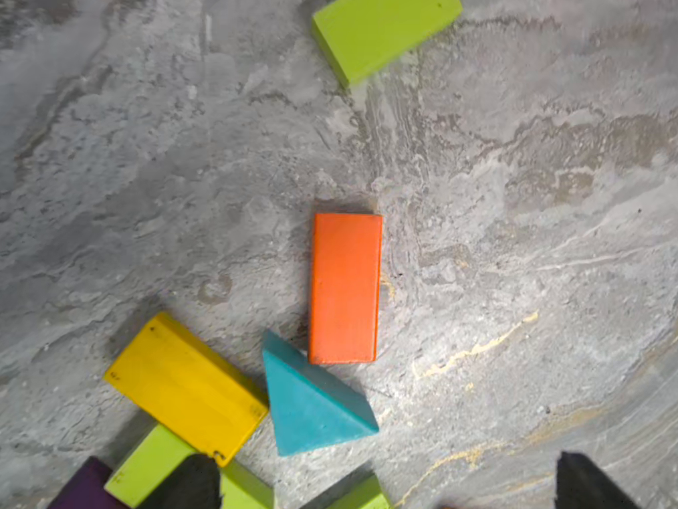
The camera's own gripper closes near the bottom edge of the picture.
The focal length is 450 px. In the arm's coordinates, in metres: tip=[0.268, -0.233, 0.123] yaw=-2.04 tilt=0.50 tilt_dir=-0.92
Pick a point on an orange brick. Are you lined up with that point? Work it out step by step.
Orange brick: at (344, 289)
Where the gripper would land: (337, 350)
Offset right in the picture ≈ 0.003 m
Offset up in the picture ≈ 0.024 m
Picture right, in the arm's axes = (cos(yaw), sin(yaw)) = (cos(-2.04), sin(-2.04)) = (-0.452, -0.892)
Picture up, in the arm's axes = (-sin(yaw), cos(yaw)) = (0.892, -0.452)
Move = offset right × picture right + offset up × picture up = 0.003 × (-0.452, -0.892) + 0.024 × (0.892, -0.452) = (0.020, -0.014) m
Target = tip + move = (0.268, -0.233) + (0.020, -0.014) = (0.288, -0.247) m
Distance to move = √(0.020² + (-0.014)²) = 0.024 m
Lined up (within 0.02 m)? 0.024 ≥ 0.02, so no
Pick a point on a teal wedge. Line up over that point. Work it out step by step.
Teal wedge: at (313, 402)
Where the gripper would land: (337, 350)
Offset right in the picture ≈ -0.010 m
Offset up in the picture ≈ -0.015 m
Picture right, in the arm's axes = (cos(yaw), sin(yaw)) = (cos(-2.04), sin(-2.04)) = (-0.452, -0.892)
Picture up, in the arm's axes = (-sin(yaw), cos(yaw)) = (0.892, -0.452)
Move = offset right × picture right + offset up × picture up = -0.010 × (-0.452, -0.892) + (-0.015) × (0.892, -0.452) = (-0.009, 0.016) m
Target = tip + move = (0.268, -0.233) + (-0.009, 0.016) = (0.259, -0.217) m
Distance to move = √((-0.009)² + 0.016²) = 0.018 m
Already lined up (within 0.02 m)? 0.018 < 0.02, so yes
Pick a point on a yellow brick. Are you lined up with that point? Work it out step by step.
Yellow brick: at (186, 387)
Where the gripper would land: (337, 350)
Offset right in the picture ≈ -0.059 m
Offset up in the picture ≈ -0.011 m
Picture right, in the arm's axes = (cos(yaw), sin(yaw)) = (cos(-2.04), sin(-2.04)) = (-0.452, -0.892)
Picture up, in the arm's axes = (-sin(yaw), cos(yaw)) = (0.892, -0.452)
Move = offset right × picture right + offset up × picture up = -0.059 × (-0.452, -0.892) + (-0.011) × (0.892, -0.452) = (0.017, 0.058) m
Target = tip + move = (0.268, -0.233) + (0.017, 0.058) = (0.285, -0.175) m
Distance to move = √(0.017² + 0.058²) = 0.060 m
Lined up (within 0.02 m)? 0.060 ≥ 0.02, so no
